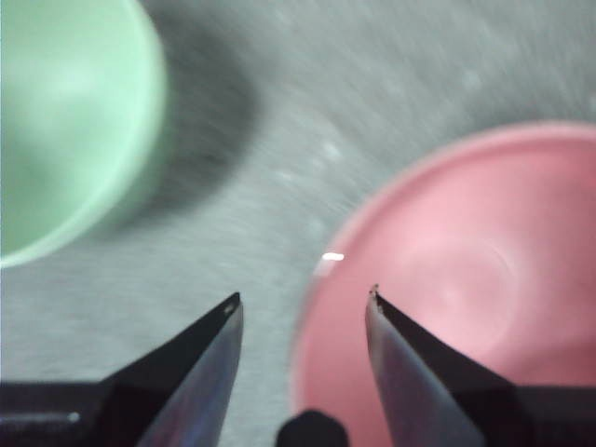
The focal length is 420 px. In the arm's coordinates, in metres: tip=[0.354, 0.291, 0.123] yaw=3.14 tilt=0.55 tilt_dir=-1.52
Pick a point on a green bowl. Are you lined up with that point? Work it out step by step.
Green bowl: pixel (86, 79)
Going straight down, the gripper lands at: (310, 316)
Error right in the image ~ -0.133 m
Error up in the image ~ 0.132 m
Image right, in the arm's axes = (cos(yaw), sin(yaw)) = (cos(3.14), sin(3.14)) = (-1.000, 0.002)
Image up, in the arm's axes = (-sin(yaw), cos(yaw)) = (-0.002, -1.000)
Move = error right * image right + error up * image up = -0.133 * (-1.000, 0.002) + 0.132 * (-0.002, -1.000) = (0.133, -0.132) m
Goal = tip + move = (0.354, 0.291) + (0.133, -0.132) = (0.487, 0.159) m
Length of the move = sqrt(0.133**2 + (-0.132)**2) = 0.187 m
Lined up (within 0.02 m)? 0.187 >= 0.02, so no
